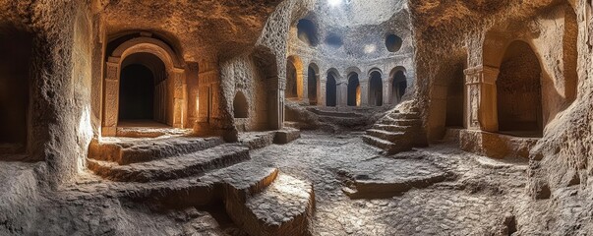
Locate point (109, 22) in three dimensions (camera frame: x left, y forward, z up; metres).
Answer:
(4.57, 7.22, 2.35)

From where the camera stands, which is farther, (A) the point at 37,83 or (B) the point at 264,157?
(B) the point at 264,157

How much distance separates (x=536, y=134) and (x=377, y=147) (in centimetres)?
387

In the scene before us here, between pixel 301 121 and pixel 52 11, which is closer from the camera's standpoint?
pixel 52 11

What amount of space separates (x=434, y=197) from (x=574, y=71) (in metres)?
3.71

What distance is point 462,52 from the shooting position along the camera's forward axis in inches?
319

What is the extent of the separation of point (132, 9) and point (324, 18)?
1620 centimetres

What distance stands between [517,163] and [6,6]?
29.0 feet

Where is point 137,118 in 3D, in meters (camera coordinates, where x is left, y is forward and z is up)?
(8.48, 15.70, -0.03)

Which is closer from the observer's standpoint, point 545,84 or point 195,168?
point 195,168

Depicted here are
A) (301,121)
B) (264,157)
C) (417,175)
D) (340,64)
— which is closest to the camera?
(417,175)

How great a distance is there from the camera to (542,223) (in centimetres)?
384

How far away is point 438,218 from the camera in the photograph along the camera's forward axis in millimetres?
4805

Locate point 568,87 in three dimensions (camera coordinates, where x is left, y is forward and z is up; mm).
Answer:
(-5330, 5770, 606)

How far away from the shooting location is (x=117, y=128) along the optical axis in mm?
8391

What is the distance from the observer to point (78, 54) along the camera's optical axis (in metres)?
5.07

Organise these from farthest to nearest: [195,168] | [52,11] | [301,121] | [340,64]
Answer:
[340,64], [301,121], [195,168], [52,11]

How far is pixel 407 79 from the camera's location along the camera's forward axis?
64.4 feet

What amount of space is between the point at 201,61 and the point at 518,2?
771 cm

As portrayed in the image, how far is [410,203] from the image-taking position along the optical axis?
5414mm

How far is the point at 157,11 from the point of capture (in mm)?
6746

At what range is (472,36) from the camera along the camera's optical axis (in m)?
7.52

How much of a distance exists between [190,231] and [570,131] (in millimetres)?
5526
